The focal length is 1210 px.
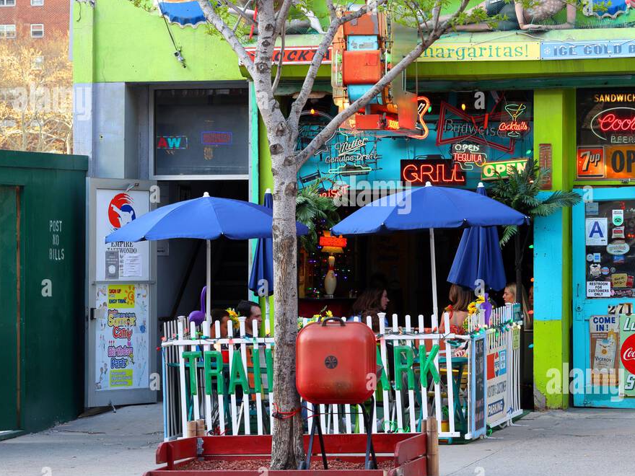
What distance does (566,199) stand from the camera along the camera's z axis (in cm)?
1383

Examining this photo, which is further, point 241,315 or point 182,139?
point 182,139

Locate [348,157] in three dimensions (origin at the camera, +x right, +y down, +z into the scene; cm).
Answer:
(38, -99, 1487)

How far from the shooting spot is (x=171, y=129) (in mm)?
16023

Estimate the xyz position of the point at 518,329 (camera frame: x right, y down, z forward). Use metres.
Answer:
(2.28, 1.04, 13.62)

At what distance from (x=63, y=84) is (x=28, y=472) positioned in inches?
2009

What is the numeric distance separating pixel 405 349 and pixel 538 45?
3974 mm

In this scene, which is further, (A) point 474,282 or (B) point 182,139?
(B) point 182,139

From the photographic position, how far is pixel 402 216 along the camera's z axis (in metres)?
12.2

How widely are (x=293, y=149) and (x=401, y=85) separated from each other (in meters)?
4.55

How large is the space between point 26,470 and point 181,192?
6.16m

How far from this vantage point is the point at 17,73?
59.1m

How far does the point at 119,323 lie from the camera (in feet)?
50.1

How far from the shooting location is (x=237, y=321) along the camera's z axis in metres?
13.3

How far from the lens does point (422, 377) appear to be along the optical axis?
11.8 metres

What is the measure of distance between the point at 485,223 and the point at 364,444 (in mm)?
3190

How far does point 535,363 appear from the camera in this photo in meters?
14.1

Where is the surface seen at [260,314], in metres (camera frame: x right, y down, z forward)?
(-0.66, 0.89, 14.13)

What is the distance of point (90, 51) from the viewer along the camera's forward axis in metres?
15.7

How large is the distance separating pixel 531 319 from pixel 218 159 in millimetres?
4583
